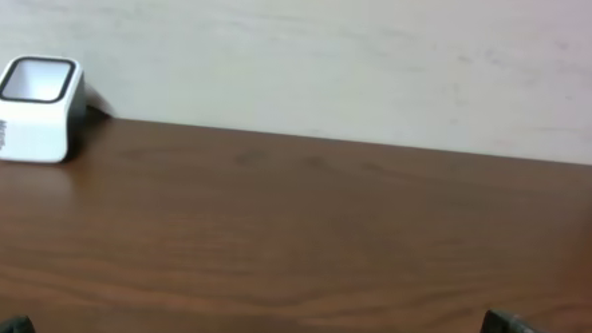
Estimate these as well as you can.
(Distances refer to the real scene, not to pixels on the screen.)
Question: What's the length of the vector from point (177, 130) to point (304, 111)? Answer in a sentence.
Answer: The real-world distance between point (177, 130) and point (304, 111) is approximately 0.177 m.

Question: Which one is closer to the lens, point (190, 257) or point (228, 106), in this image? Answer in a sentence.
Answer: Between point (228, 106) and point (190, 257), the nearer to the camera turns out to be point (190, 257).

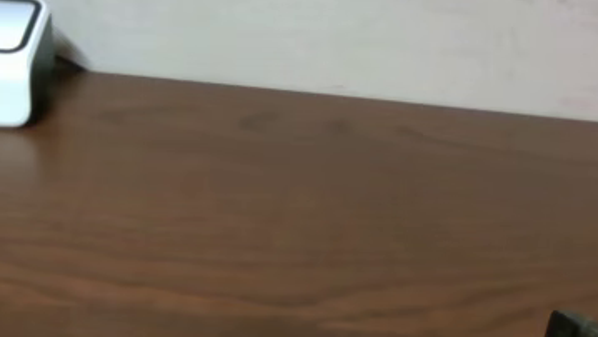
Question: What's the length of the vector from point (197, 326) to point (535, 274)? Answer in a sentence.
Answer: The real-world distance between point (197, 326) and point (535, 274) is approximately 0.242 m.

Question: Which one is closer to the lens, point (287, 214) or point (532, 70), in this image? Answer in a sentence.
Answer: Between point (532, 70) and point (287, 214), the nearer to the camera turns out to be point (287, 214).

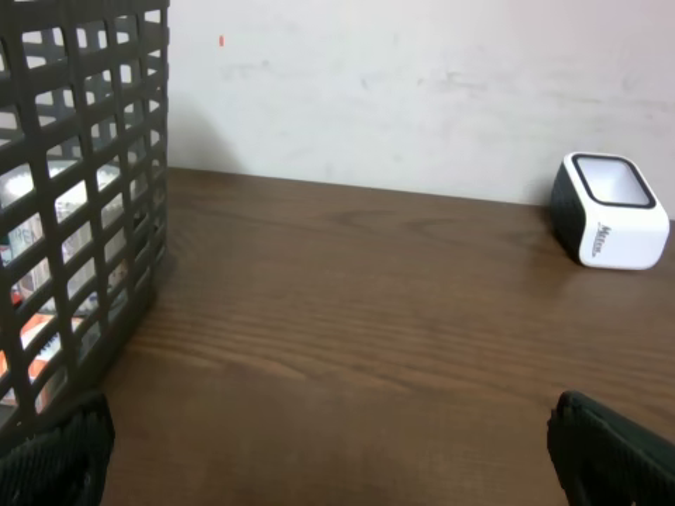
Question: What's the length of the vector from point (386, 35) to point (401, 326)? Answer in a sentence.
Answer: The real-world distance between point (386, 35) and point (401, 326) is approximately 0.346 m.

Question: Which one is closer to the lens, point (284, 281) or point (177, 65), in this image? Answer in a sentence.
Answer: Between point (177, 65) and point (284, 281), the nearer to the camera turns out to be point (284, 281).

